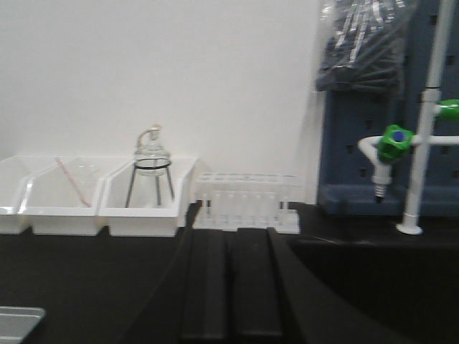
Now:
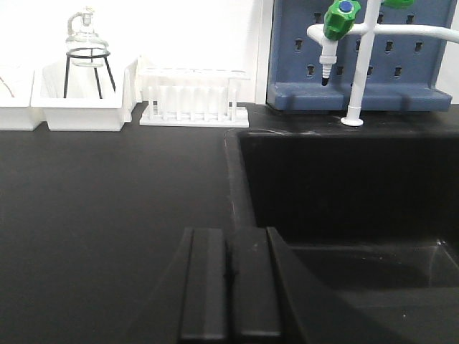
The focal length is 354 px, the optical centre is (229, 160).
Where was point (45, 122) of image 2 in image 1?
[107, 227]
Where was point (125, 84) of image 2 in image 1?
[183, 193]
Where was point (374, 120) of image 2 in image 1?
[432, 225]
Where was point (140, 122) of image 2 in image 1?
[194, 227]
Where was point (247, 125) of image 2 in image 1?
[297, 232]
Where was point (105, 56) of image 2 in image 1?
[166, 166]
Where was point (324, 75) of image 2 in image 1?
[378, 194]
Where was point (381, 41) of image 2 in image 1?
[437, 148]
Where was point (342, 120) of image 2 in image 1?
[398, 226]
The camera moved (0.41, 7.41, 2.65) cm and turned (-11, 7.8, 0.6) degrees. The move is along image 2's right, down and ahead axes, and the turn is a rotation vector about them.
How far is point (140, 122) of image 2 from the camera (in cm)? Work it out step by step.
Match in image 1: (194, 227)
Lens distortion: small
Without the rotation = (194, 227) rotated by (11, -7.8, -0.6) degrees = (146, 159)
Shift in y = 159 − 122 = 37 px
Pixels from centre = 159 − 160 = -1 px
Depth = (focal length × move down − pixels from centre × move ahead) ÷ shift = (354 × 7.41 − (-1) × 2.65) ÷ 37 = (2623.14 − (-2.65)) ÷ 37 = 2625.79 ÷ 37 = 71.0 cm
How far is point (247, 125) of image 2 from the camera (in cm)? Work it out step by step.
Match in image 1: (297, 232)
Lens distortion: small
Without the rotation = (297, 232) rotated by (11, -7.8, -0.6) degrees = (247, 162)
Shift in y = 162 − 125 = 37 px
Pixels from centre = 162 − 160 = 2 px
Depth = (focal length × move down − pixels from centre × move ahead) ÷ shift = (354 × 7.41 − 2 × 2.65) ÷ 37 = (2623.14 − 5.3) ÷ 37 = 2617.84 ÷ 37 = 70.8 cm
